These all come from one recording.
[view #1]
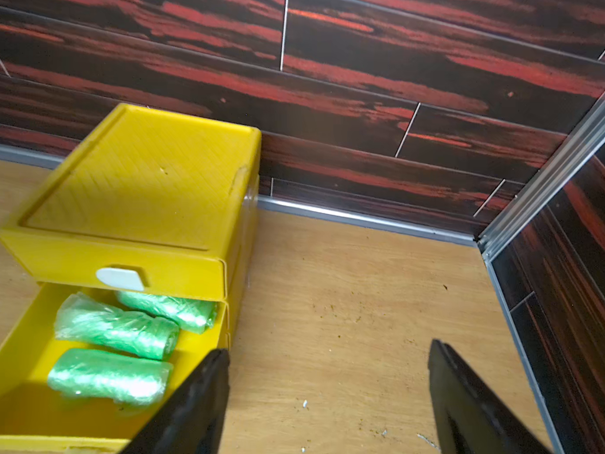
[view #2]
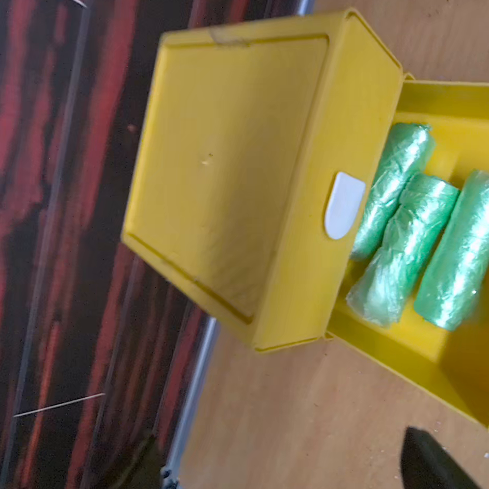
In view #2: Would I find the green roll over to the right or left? Right
